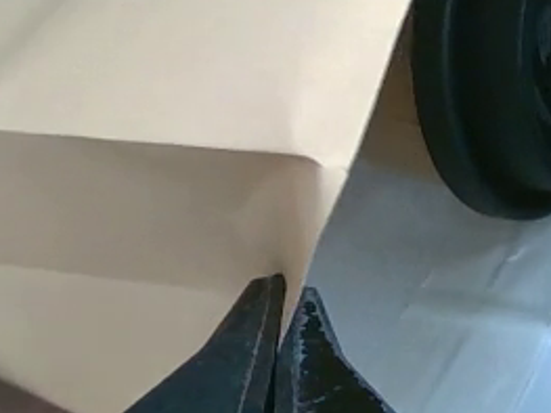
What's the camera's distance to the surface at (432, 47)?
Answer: About 17.0 cm
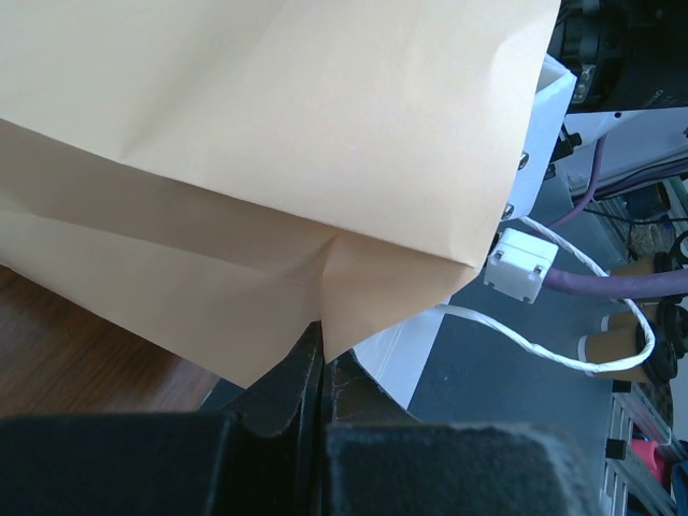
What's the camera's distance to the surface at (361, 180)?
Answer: About 8.9 cm
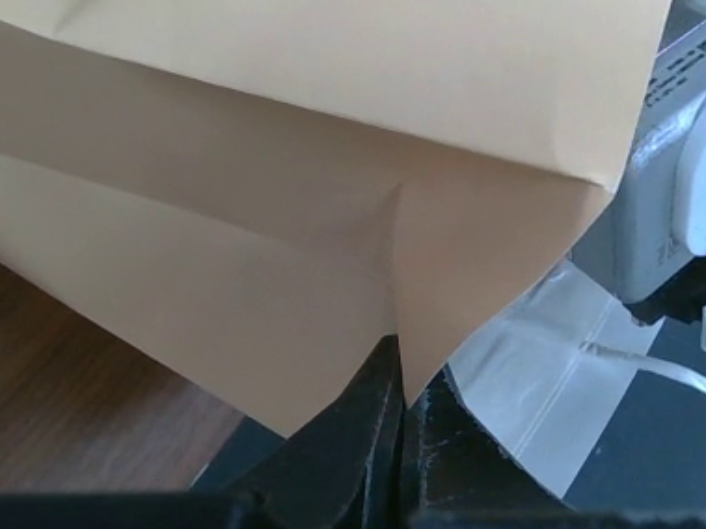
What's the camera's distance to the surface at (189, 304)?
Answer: About 15.5 cm
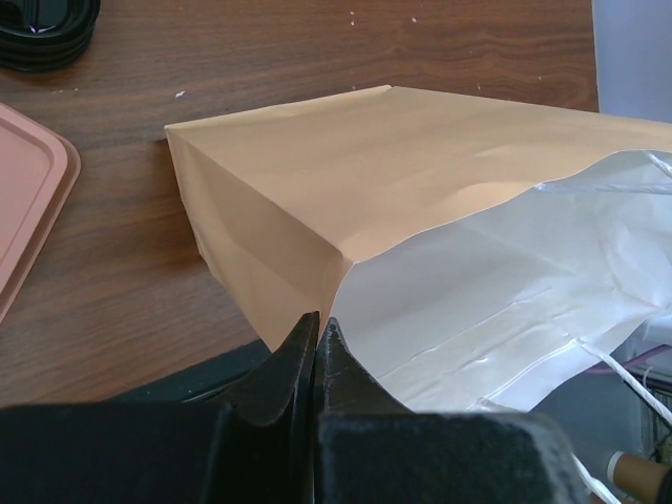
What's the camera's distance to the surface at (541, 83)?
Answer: About 57.8 cm
